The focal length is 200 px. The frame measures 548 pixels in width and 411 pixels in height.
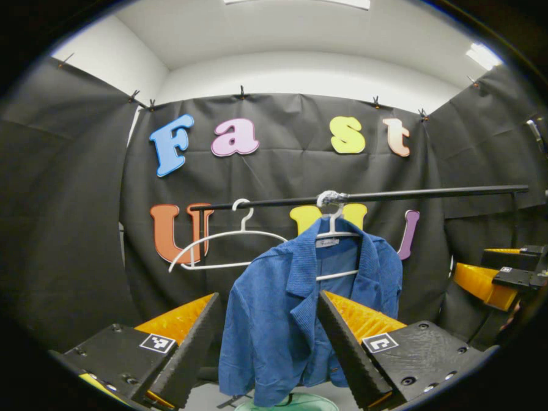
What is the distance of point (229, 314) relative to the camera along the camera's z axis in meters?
0.30

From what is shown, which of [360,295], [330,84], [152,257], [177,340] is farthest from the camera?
[330,84]

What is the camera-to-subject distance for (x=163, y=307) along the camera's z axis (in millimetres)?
713

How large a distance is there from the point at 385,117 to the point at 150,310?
1653mm

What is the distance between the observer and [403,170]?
0.76m

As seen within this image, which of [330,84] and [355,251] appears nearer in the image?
[355,251]

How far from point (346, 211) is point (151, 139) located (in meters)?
1.00

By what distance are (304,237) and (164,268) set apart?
717 millimetres

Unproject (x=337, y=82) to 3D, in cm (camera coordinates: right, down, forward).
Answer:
(52.6, -115.6, 124.3)

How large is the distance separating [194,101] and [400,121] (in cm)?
109.8

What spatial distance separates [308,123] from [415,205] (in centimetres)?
66.3

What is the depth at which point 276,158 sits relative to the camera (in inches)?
31.95

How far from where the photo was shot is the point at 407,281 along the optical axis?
67.4 centimetres

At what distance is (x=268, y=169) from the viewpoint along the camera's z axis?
808mm

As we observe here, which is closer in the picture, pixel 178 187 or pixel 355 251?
pixel 355 251

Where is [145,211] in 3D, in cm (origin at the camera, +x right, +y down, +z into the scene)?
(-57.8, 2.6, 74.6)

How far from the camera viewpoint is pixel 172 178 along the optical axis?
78.3 cm

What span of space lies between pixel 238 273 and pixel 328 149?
2.341 ft

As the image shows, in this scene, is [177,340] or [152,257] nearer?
[177,340]

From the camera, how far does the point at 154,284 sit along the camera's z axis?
715 millimetres

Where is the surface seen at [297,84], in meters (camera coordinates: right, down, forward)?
(0.192, -1.116, 1.287)

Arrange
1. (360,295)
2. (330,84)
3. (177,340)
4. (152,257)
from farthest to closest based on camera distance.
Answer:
(330,84) → (152,257) → (360,295) → (177,340)

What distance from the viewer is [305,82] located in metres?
1.28
